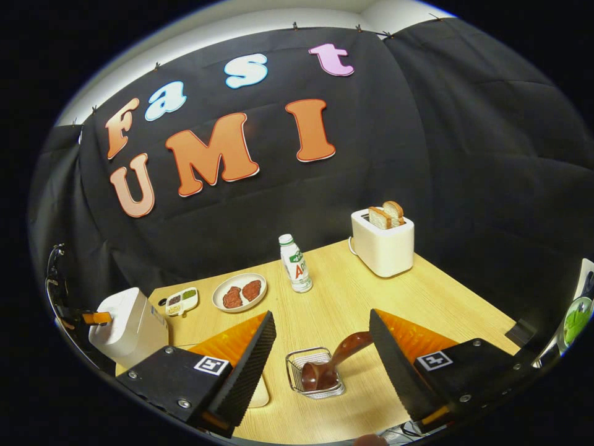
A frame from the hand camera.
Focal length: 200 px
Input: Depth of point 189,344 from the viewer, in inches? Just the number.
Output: 15.7
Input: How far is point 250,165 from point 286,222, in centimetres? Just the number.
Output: 30.9
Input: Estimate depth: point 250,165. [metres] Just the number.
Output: 0.743
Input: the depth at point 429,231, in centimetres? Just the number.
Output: 88.6
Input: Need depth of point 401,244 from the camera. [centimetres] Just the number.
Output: 43.5
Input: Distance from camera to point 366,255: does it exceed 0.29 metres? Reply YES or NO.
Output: YES.
